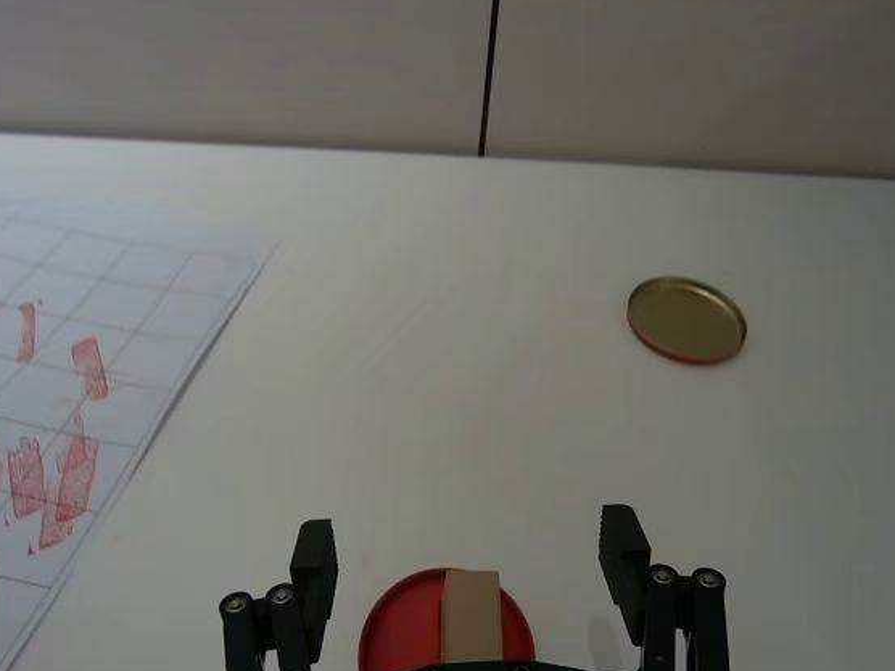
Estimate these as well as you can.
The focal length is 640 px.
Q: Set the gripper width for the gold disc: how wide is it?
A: around 6.6 cm
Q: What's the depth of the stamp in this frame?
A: around 23.3 cm
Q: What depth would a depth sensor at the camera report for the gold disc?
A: around 35.9 cm
